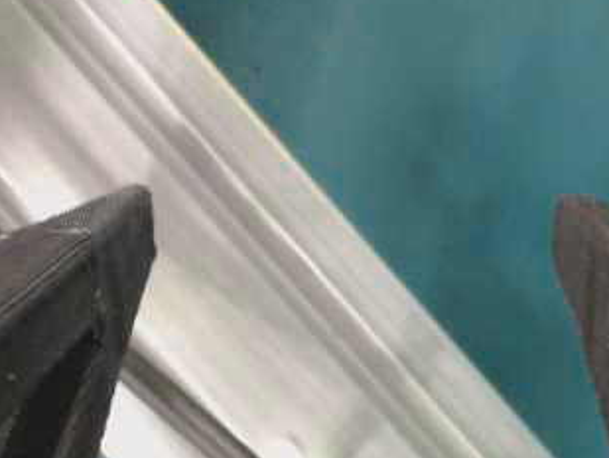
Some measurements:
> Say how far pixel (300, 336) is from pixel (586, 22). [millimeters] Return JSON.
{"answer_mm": 96}
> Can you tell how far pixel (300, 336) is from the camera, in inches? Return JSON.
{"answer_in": 9}
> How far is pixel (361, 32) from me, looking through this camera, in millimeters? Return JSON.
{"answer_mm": 264}
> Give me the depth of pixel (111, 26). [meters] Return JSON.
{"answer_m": 0.23}
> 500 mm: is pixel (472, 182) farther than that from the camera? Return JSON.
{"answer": false}
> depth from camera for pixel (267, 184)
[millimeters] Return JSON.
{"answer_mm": 232}
